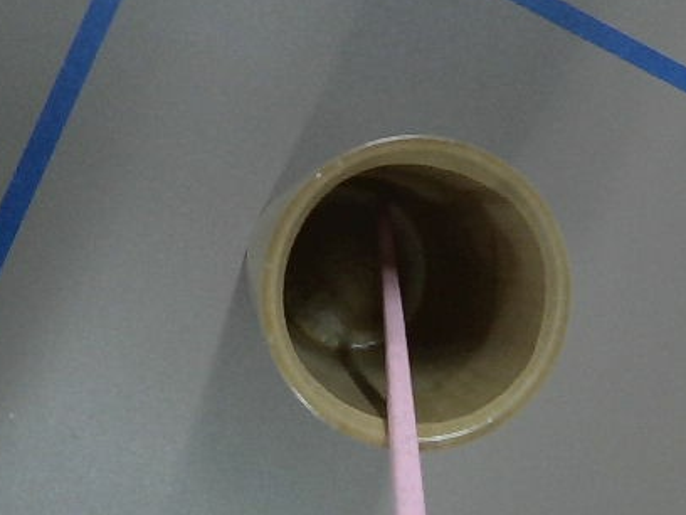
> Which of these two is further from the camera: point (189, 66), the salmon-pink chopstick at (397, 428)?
Point (189, 66).
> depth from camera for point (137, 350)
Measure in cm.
31.6 centimeters.
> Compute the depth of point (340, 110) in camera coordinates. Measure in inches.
12.7 inches.
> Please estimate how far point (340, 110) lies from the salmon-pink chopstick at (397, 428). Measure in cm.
17.3 centimeters.
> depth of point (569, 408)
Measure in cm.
34.2 centimeters.
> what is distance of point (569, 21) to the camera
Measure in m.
0.334 meters.
